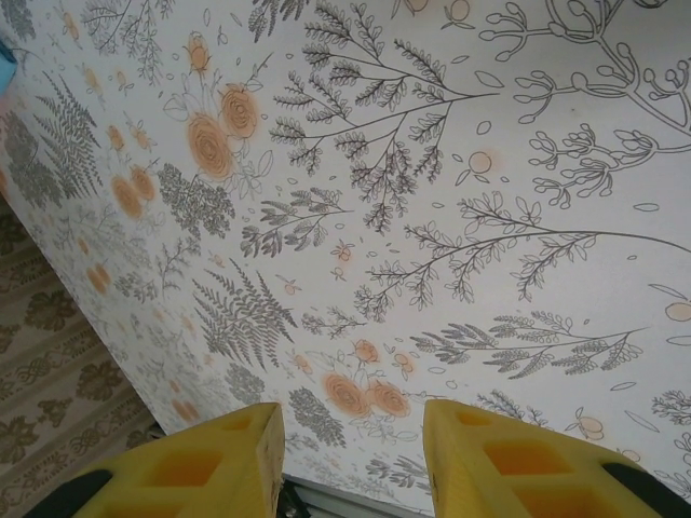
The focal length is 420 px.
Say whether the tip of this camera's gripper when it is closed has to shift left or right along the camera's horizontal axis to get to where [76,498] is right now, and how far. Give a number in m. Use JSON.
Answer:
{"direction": "left", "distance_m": 0.038}

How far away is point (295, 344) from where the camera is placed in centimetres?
31.3

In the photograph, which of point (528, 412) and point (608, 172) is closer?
point (608, 172)

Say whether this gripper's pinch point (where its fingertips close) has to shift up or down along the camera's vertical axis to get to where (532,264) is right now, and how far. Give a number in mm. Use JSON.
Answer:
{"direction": "up", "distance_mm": 33}

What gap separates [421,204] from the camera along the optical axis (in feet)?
0.631

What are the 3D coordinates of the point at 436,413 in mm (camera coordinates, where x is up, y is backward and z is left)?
(-30, -82, -17)

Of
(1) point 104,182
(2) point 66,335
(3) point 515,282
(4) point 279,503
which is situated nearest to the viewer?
(3) point 515,282

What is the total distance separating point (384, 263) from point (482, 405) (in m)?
0.094

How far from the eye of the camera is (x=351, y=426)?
32.1cm

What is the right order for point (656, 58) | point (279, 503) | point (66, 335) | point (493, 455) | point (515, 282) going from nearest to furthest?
point (493, 455) → point (656, 58) → point (515, 282) → point (279, 503) → point (66, 335)

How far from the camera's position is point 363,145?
7.69 inches

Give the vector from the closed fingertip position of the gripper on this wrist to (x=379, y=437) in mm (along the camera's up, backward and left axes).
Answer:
(-95, -212, -21)

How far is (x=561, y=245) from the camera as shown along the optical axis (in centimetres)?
16.3

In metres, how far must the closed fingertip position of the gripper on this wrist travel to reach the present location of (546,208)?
0.114

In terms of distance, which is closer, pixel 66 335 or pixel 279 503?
pixel 279 503

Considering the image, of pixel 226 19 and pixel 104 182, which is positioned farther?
pixel 104 182

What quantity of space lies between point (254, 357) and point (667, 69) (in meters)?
0.330

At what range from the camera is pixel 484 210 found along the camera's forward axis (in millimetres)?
176

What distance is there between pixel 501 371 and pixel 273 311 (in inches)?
6.50

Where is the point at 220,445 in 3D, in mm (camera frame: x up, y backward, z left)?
(-32, -71, 22)

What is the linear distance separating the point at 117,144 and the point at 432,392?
0.299 m

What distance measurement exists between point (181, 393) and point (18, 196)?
0.338m

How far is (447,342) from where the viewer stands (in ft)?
0.730

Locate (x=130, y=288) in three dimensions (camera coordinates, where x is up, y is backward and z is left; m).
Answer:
(-0.033, -0.461, 0.241)

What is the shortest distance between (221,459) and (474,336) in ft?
0.537

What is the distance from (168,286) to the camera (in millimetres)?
399

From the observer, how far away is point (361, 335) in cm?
26.2
